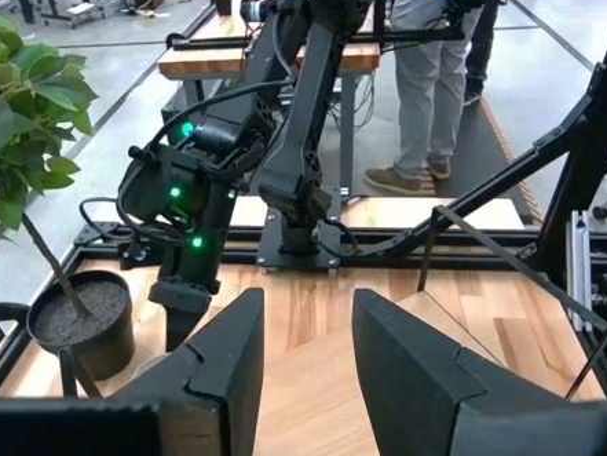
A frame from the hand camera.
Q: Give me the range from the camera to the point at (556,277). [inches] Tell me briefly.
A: The depth of the point at (556,277) is 26.2 in.
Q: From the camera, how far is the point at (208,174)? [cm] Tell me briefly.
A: The point at (208,174) sits 44.3 cm from the camera.
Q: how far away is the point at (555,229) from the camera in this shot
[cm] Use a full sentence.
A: In camera coordinates, the point at (555,229) has a depth of 62.9 cm.
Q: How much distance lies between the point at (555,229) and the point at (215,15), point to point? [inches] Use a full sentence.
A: The segment joining the point at (555,229) and the point at (215,15) has a length of 75.9 in.
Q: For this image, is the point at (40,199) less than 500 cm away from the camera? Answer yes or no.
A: yes
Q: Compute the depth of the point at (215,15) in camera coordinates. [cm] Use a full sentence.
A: The point at (215,15) appears at a camera distance of 208.9 cm.
